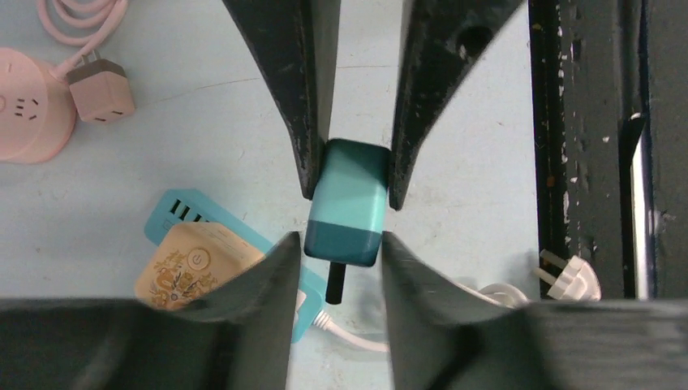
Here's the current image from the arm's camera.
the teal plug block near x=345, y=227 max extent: 4.4 cm.
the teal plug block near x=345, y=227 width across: 2.6 cm.
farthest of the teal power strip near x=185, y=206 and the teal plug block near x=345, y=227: The teal power strip.
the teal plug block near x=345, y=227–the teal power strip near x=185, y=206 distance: 20.6 cm.
